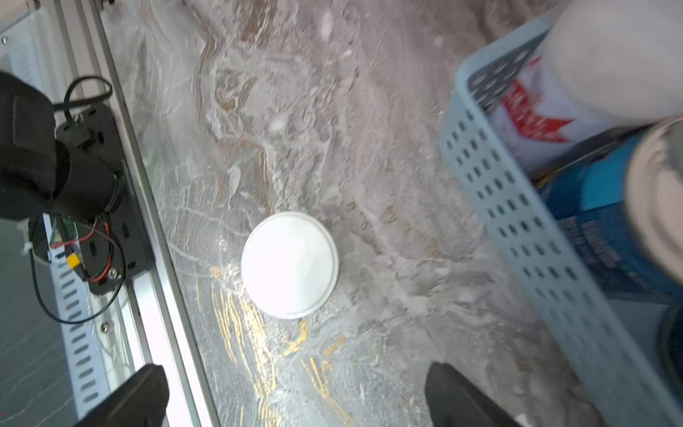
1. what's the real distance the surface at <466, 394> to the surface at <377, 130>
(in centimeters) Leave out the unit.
23.1
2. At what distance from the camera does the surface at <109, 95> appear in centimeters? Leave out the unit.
29.8
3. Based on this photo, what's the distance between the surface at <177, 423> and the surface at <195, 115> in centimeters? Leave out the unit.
28.4
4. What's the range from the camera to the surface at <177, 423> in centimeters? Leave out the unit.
23.6
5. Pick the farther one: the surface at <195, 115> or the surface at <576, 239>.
surface at <195, 115>
